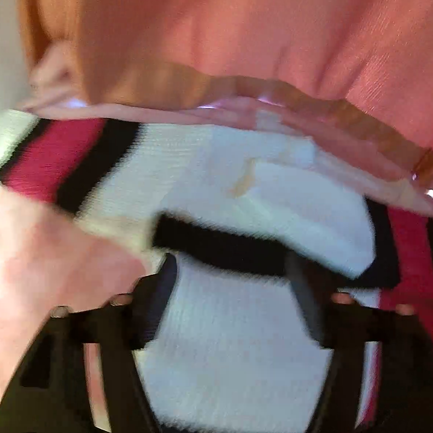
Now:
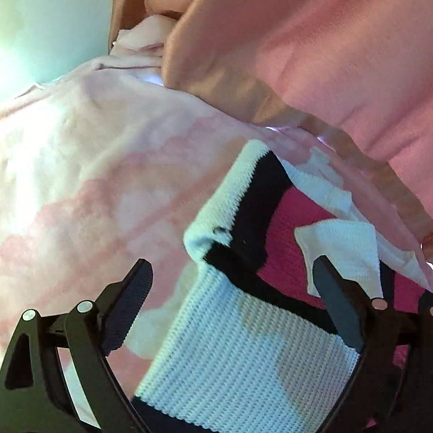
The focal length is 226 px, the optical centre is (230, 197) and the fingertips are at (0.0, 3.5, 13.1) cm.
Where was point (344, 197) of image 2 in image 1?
[305, 146]
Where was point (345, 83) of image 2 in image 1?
[258, 27]
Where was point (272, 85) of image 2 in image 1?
[187, 62]
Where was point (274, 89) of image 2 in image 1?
[190, 65]
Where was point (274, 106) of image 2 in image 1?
[198, 83]
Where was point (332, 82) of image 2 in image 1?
[244, 31]
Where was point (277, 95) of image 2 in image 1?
[196, 70]
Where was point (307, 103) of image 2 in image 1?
[230, 65]
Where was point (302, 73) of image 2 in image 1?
[210, 36]
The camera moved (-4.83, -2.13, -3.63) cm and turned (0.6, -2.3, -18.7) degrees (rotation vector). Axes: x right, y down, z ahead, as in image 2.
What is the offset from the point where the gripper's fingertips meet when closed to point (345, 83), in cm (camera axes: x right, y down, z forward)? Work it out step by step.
In image 1: (258, 27)
Lens distortion: too large to triangulate
Depth by eye ≈ 24.4 cm
Right of the camera ≈ 15.4 cm
Down from the camera ≈ -15.2 cm
From the fingertips = (right, down, depth) − fingertips = (15.4, -15.2, 24.4) − (0.0, 3.5, 13.1) = (15.4, -18.7, 11.3) cm
Between the fingers? no
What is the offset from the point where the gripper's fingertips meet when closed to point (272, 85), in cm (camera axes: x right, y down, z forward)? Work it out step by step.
In image 1: (187, 62)
Lens distortion: too large to triangulate
Depth by eye ≈ 29.9 cm
Right of the camera ≈ 6.2 cm
Down from the camera ≈ -16.5 cm
From the fingertips = (right, down, depth) − fingertips = (6.2, -16.5, 29.9) − (0.0, 3.5, 13.1) = (6.2, -20.0, 16.8) cm
Between the fingers? no
